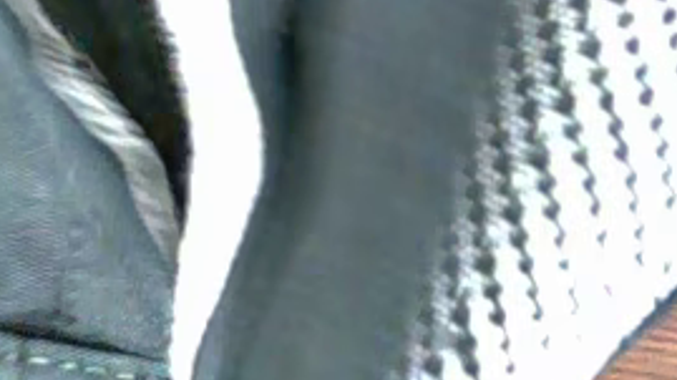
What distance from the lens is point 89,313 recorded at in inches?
6.53

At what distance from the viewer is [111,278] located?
162 mm

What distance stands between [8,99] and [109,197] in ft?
0.101

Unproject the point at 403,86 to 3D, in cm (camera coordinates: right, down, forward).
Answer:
(0.7, -1.1, 8.5)

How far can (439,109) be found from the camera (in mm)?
83

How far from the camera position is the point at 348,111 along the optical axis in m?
0.088

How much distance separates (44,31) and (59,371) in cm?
6.9

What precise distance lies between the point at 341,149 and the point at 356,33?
1.3 centimetres

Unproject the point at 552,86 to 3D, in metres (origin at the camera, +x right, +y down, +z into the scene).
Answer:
(0.021, -0.010, 0.081)

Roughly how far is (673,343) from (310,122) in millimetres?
98

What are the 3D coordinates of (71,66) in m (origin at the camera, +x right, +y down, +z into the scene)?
(-0.052, -0.024, 0.155)

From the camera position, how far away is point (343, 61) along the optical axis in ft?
0.289

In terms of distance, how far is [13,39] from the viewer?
0.157 meters

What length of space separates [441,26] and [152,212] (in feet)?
0.287

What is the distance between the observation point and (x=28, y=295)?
17.0 cm

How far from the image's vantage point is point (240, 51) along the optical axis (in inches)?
3.75

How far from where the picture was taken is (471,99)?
0.270 feet
